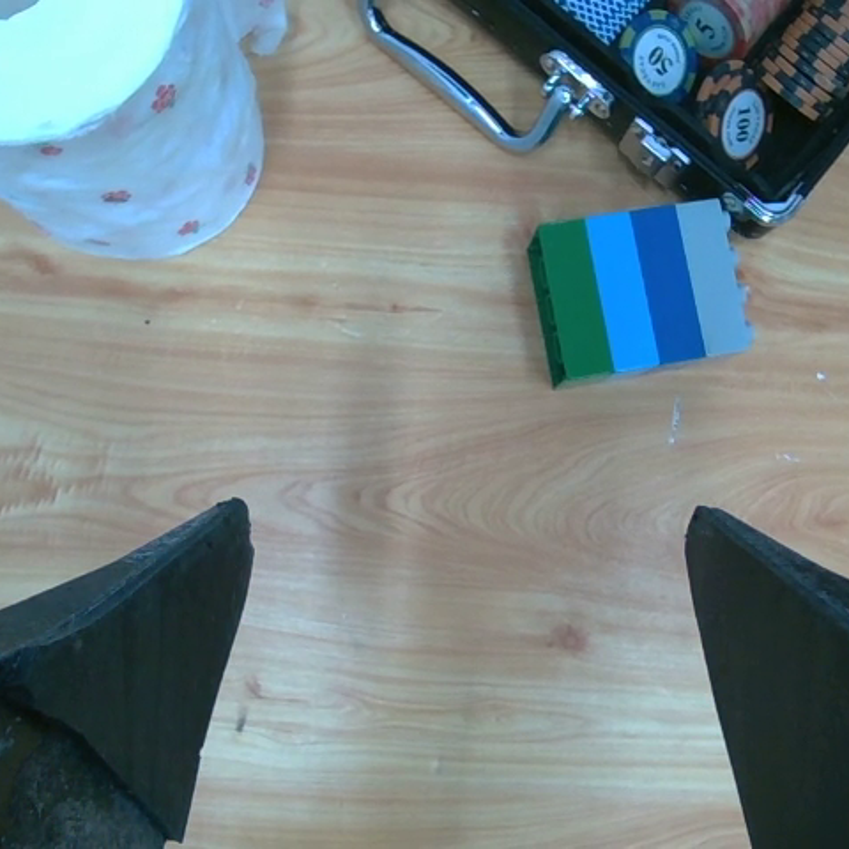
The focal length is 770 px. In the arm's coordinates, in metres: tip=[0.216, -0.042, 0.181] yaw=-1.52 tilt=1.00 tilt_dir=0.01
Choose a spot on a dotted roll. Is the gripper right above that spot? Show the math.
Dotted roll: pixel (46, 108)
Where the gripper would land: (445, 517)
Gap right in the image: about -0.115 m
Gap up in the image: about 0.112 m
Image right, in the arm's axes = (cos(yaw), sin(yaw)) = (cos(-1.52), sin(-1.52)) = (0.051, -0.999)
Image up, in the arm's axes = (-sin(yaw), cos(yaw)) = (0.999, 0.051)
Move = gap right * image right + gap up * image up = -0.115 * (0.051, -0.999) + 0.112 * (0.999, 0.051) = (0.106, 0.121) m
Goal = tip + move = (0.216, -0.042) + (0.106, 0.121) = (0.322, 0.079) m
Length of the move = sqrt(0.106^2 + 0.121^2) = 0.161 m
Lined up (within 0.02 m)? 0.161 >= 0.02, so no
